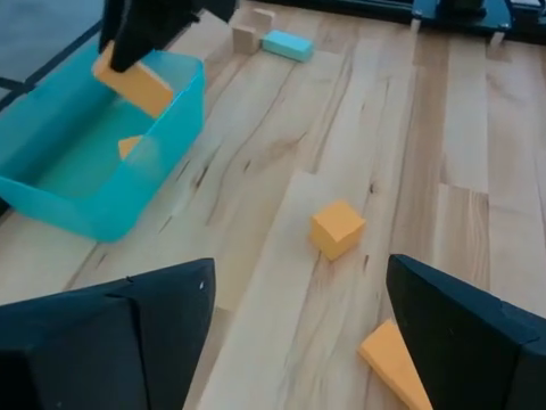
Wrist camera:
- Turning the photo 90 degrees so its right edge becomes the bottom, would the orange block seen at [395, 359] be above or below the gripper?
= below
- With y growing downward, would a filter keeping objects whose y is greater than the y of the orange cube seen at [338, 226] keep the orange block seen at [395, 359]?
= yes
- If someone wants to set a spoon beside the orange cube seen at [338, 226] on the same side as the gripper, which side, left or right, in the camera's view should they use?
= left
